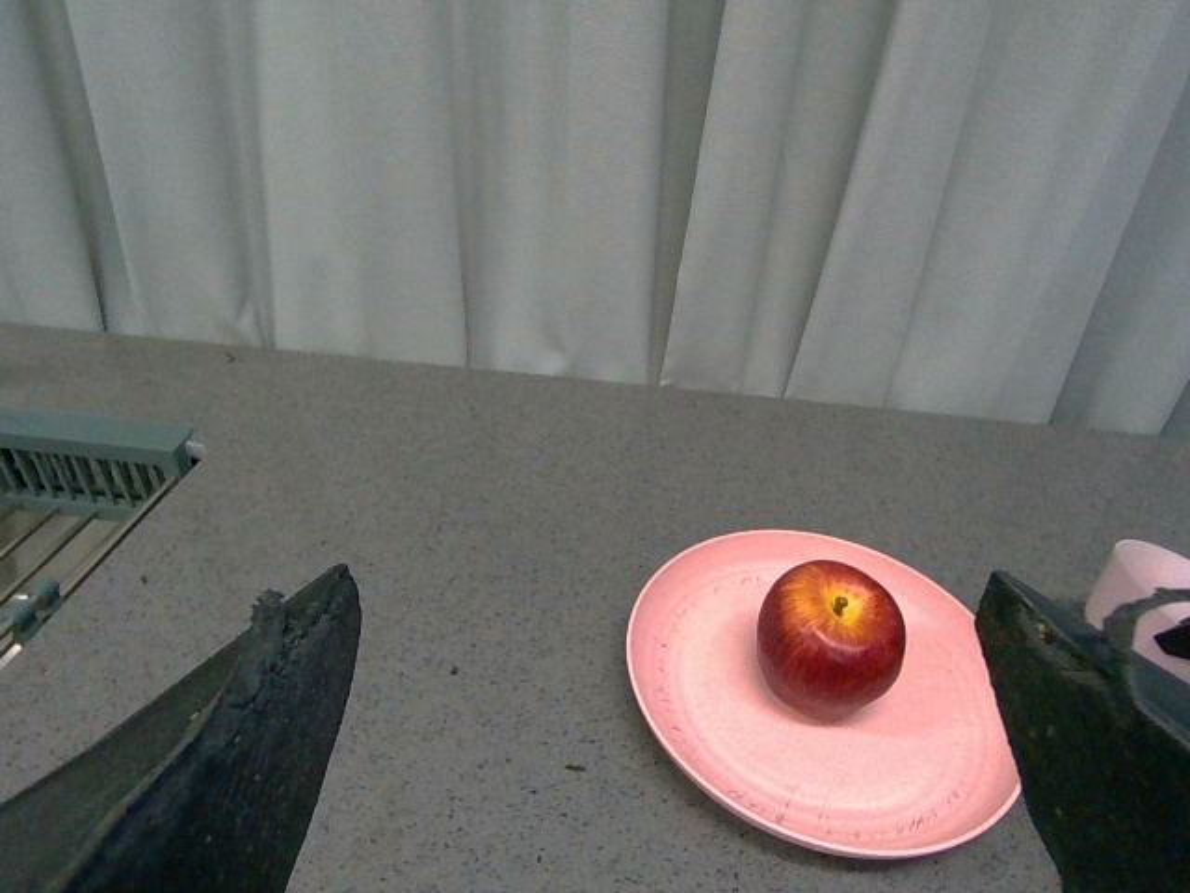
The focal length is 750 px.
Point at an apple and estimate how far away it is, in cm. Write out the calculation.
Pixel: (828, 624)
Edges: (789, 569), (867, 704)
Size in the image = √((867 − 789)² + (704 − 569)²) = 156 px
True size ≈ 8.0 cm
Distance = focal length × true size ÷ size in the image = 750 × 8.0 ÷ 156 = 38.5 cm
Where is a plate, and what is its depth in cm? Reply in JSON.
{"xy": [902, 780], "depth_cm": 38.9}
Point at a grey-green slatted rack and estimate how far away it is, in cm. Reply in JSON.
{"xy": [80, 475], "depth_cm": 65.1}
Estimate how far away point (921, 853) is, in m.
0.34
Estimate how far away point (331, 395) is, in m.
0.70
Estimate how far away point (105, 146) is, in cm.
66.7
